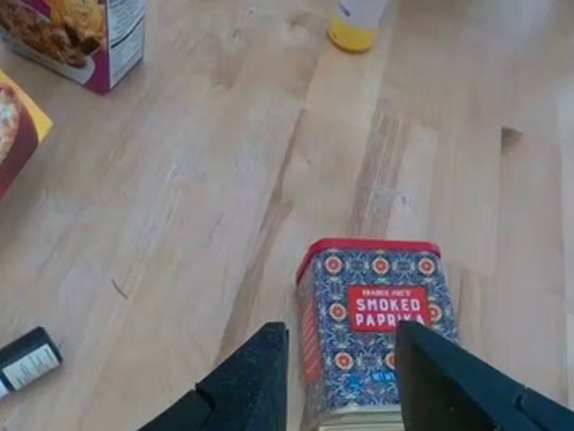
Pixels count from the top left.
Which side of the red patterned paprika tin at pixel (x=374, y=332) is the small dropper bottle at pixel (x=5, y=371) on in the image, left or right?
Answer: left
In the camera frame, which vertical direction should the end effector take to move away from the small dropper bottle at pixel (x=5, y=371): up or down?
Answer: up
